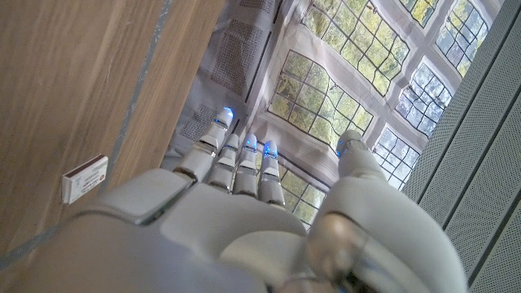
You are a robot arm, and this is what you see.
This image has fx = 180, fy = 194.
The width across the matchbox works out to 3 centimeters.
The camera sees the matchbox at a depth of 22 centimeters.
